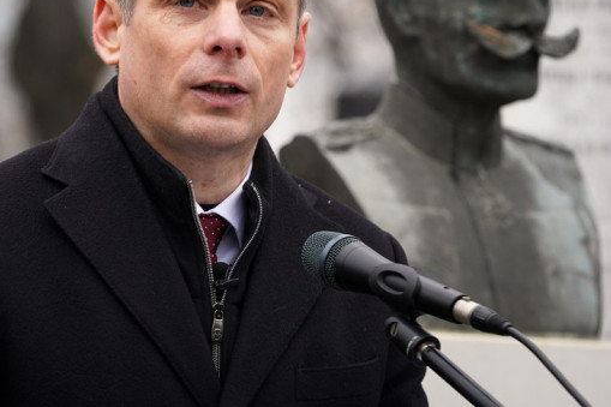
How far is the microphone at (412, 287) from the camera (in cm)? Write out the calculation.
Opposite edges: (308, 237), (505, 335)
Real size across the view ≈ 34.0 cm
Size in the image = √((505 − 308)² + (335 − 237)²) = 220 px
Focal length ≈ 2970 px
Depth = focal length × real size ÷ size in the image = 2970 × 34.0 ÷ 220 = 459.0 cm
